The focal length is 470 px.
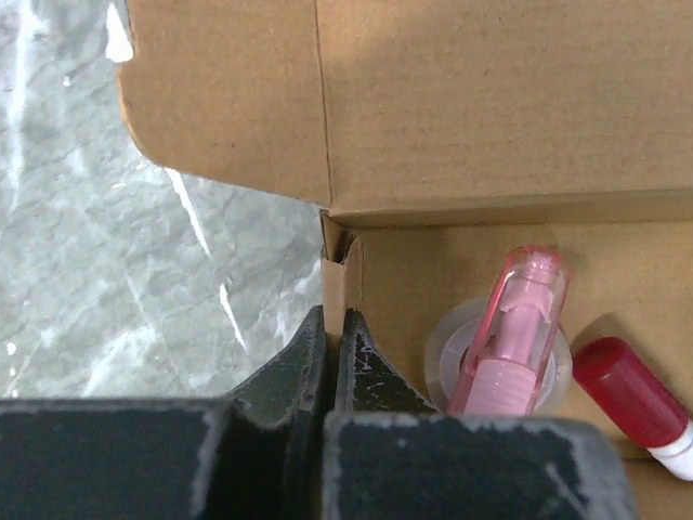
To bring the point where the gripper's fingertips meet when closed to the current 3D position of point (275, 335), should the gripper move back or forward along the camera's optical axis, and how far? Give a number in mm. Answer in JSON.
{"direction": "forward", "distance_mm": 36}

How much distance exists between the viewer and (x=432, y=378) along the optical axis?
160mm

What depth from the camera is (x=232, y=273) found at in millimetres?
185

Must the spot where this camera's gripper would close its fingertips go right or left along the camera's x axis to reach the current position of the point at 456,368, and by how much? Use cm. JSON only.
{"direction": "right", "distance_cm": 3.8}

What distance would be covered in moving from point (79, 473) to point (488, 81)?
104 mm

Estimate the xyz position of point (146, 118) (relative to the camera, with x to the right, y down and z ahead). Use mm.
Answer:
(-40, -28, 94)

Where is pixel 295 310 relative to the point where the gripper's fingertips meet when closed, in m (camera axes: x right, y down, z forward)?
(-0.018, 0.001, 0.033)

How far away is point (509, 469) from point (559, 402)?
5.41 inches

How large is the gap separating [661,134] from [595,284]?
2.64 inches

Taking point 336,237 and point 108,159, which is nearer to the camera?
point 336,237

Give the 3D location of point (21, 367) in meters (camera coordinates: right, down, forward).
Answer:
(-0.141, 0.047, 0.205)

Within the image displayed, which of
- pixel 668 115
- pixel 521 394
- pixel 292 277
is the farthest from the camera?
pixel 292 277

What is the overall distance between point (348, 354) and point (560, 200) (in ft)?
0.20

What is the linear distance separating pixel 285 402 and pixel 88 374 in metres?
0.16

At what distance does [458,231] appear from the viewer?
160 millimetres

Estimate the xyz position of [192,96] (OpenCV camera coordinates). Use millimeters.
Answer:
(-32, -34, 97)

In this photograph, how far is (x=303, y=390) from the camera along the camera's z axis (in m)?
0.08

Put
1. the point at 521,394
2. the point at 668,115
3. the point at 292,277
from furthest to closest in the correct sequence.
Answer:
the point at 292,277 > the point at 521,394 > the point at 668,115

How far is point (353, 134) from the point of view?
0.11 m

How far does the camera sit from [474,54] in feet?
0.34

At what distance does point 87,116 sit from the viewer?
0.19 m

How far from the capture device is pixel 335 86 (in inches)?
4.24

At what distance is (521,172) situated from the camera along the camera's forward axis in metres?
0.11

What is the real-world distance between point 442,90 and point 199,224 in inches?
4.50

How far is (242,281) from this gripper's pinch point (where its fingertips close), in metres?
0.05

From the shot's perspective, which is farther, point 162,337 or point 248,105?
point 162,337

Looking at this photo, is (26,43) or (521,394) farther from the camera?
(26,43)
